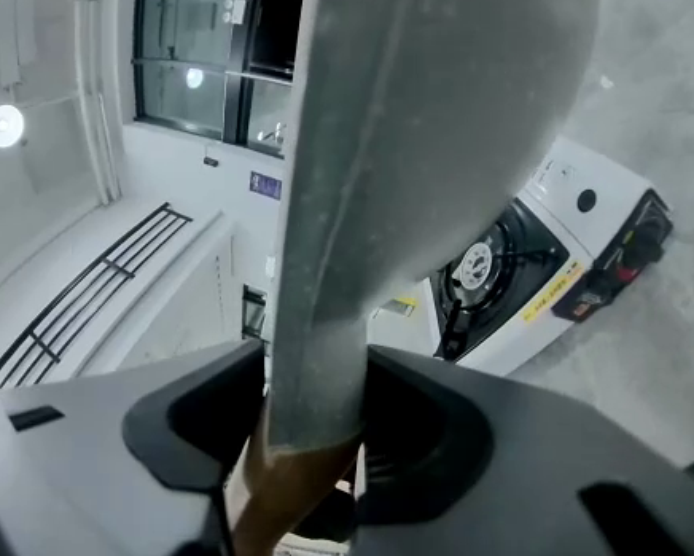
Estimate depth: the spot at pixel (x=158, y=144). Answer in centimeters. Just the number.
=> 233.0
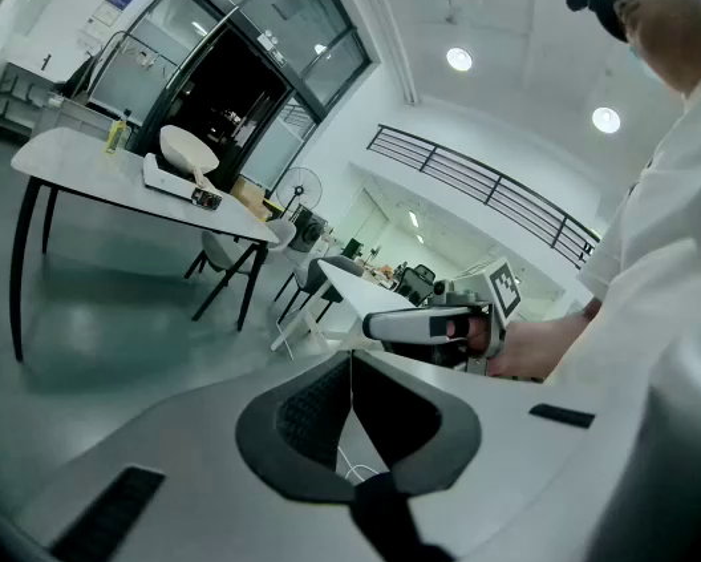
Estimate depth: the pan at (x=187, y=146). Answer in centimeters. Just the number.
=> 59.3
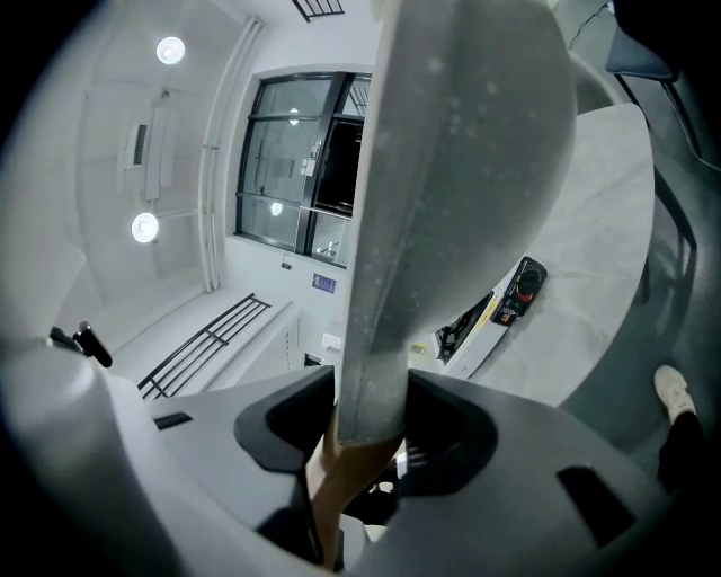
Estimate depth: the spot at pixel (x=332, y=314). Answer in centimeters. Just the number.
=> 335.4
